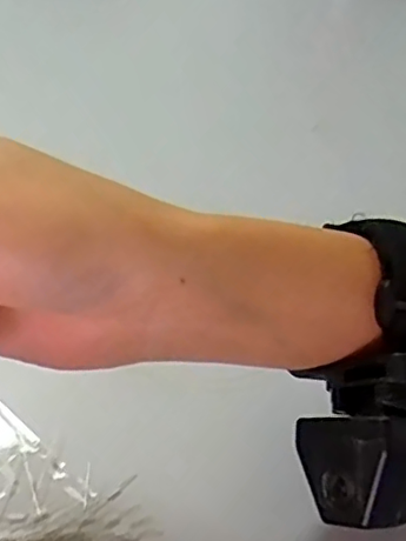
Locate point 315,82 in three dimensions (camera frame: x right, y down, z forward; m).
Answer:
(0.168, -0.281, 0.983)

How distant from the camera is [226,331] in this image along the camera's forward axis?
0.604 feet

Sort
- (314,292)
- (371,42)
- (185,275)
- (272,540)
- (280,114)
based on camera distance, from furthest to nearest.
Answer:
(280,114), (371,42), (272,540), (314,292), (185,275)

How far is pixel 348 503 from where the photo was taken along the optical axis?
18.0 cm

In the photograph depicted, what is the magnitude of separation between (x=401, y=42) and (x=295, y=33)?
0.538ft

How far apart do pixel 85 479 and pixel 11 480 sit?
2.5 cm

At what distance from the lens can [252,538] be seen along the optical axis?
0.723 feet

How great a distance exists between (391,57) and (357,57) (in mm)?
54

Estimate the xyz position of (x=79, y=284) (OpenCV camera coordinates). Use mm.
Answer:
(-30, 3, 155)

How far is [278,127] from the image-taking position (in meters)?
1.075

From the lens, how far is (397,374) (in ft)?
0.612

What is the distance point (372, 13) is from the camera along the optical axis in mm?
845

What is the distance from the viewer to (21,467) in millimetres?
226

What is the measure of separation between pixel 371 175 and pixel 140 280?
93.0cm

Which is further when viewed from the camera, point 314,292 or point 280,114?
point 280,114

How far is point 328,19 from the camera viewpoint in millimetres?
898

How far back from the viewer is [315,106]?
1.015 meters

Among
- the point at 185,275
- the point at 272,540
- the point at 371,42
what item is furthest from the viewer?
the point at 371,42

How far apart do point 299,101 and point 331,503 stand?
908 millimetres

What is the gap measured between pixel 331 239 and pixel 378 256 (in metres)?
0.016

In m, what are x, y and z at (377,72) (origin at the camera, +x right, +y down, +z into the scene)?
(0.238, -0.272, 0.907)

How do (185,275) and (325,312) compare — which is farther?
(325,312)

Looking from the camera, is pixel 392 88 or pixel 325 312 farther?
pixel 392 88
